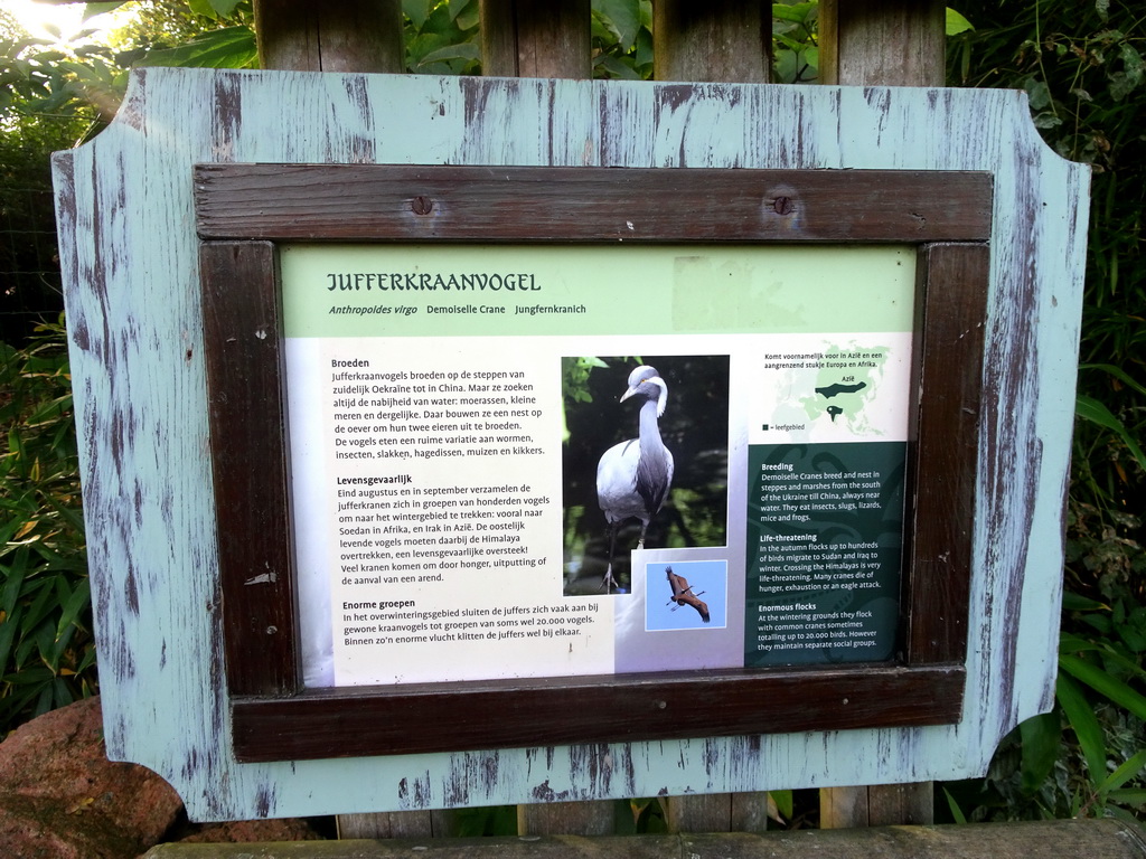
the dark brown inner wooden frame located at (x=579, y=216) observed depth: 589 mm
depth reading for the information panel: 619 mm
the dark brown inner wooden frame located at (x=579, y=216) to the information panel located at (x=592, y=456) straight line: 159 mm
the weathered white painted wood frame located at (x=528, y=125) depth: 594 mm
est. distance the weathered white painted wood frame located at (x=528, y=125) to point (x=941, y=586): 423 mm
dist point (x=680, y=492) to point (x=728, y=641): 115 mm
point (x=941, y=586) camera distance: 642 mm
